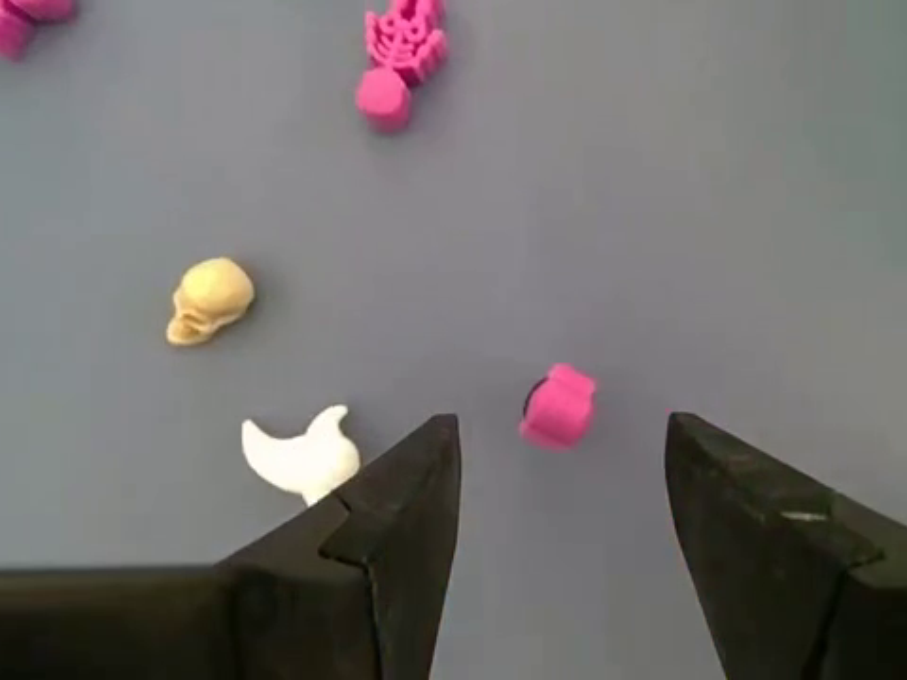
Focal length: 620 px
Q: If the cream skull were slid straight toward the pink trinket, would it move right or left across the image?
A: Right.
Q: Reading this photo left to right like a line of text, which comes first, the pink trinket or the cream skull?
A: The cream skull.
